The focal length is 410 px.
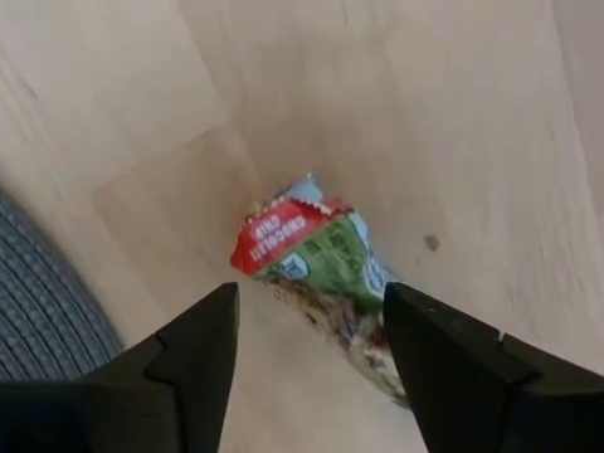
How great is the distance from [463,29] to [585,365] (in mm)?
133

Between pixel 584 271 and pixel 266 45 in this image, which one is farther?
pixel 584 271

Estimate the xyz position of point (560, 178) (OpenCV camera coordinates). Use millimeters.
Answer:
(84, -16, 138)

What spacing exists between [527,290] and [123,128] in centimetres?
14.4

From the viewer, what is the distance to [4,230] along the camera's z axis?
11.4 cm

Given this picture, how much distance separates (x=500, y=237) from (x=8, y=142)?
0.16 metres

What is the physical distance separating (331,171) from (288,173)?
0.01 meters

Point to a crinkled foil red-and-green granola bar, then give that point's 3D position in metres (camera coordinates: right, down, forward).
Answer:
[325, 279], at (0.006, 0.014, 0.109)

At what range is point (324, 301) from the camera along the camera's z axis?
11.1cm

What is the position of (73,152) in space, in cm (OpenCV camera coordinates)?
(-6.6, -2.1, 11.3)

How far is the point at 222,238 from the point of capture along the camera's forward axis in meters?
0.13

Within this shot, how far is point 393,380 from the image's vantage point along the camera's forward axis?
0.12 metres

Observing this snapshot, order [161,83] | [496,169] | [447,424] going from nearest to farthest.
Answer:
[447,424]
[161,83]
[496,169]

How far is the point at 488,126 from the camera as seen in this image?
0.425 feet

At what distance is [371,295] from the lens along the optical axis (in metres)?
0.11

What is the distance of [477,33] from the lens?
12.1 cm

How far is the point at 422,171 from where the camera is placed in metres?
0.13
